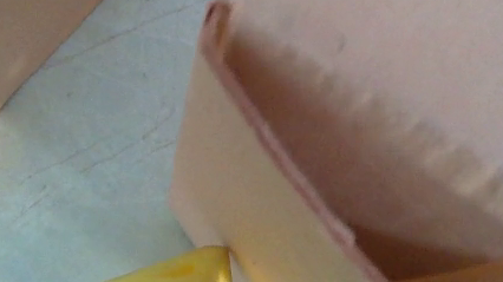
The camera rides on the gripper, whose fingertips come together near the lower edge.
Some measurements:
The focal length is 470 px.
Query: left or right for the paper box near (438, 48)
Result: right
